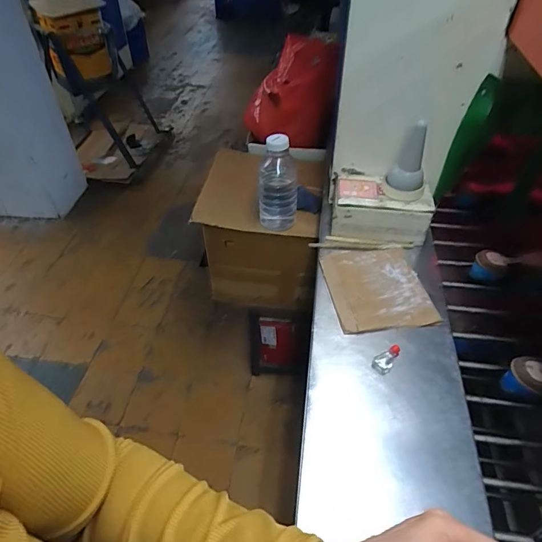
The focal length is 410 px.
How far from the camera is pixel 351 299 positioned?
0.76 metres

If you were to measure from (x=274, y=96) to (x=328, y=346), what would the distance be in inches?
31.82

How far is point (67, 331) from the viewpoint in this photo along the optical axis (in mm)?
1777

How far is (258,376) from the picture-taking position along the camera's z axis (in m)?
1.56

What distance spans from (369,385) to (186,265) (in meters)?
1.45

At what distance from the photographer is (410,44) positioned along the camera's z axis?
70.8 cm

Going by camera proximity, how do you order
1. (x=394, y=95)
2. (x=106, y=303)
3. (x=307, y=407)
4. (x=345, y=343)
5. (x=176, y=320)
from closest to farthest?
(x=307, y=407) → (x=345, y=343) → (x=394, y=95) → (x=176, y=320) → (x=106, y=303)

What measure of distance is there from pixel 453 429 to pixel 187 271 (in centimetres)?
150.1

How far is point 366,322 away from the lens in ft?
2.36

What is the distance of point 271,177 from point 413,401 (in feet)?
1.92

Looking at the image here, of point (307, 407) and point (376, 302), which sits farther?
point (376, 302)

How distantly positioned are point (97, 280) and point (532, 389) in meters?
1.88

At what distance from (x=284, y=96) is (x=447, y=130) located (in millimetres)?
514

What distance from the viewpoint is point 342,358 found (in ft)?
2.22

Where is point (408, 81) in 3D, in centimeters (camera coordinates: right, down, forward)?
(25.3, -34.8, 76.0)

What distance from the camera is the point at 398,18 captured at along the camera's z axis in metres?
0.68

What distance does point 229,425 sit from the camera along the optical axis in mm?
1420

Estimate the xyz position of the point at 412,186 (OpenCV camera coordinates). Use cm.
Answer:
(29.0, -17.2, 84.5)

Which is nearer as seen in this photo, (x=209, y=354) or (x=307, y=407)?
(x=307, y=407)

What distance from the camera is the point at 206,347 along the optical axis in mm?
1652

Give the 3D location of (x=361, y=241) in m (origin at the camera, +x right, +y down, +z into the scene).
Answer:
(0.191, -0.062, 0.873)

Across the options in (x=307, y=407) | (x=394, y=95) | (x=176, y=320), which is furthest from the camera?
(x=176, y=320)

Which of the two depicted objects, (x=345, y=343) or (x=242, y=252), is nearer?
(x=345, y=343)
